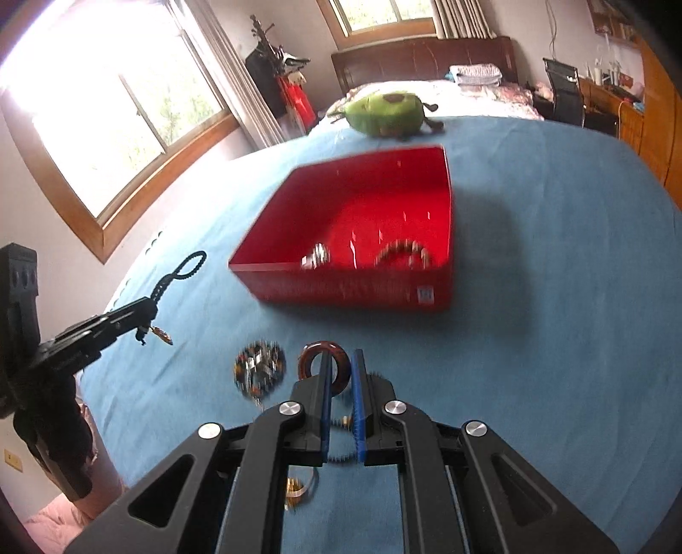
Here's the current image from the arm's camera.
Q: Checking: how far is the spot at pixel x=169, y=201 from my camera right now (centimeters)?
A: 132.3 centimeters
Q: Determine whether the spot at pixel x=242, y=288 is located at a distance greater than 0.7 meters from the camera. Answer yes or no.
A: no
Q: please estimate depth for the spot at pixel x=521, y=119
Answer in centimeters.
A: 42.5 centimeters
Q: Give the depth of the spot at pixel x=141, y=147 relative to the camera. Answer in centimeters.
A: 112.8 centimeters
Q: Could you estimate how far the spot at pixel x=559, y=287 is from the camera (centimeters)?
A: 20.3 centimeters
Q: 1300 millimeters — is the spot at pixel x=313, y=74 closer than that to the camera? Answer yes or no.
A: no
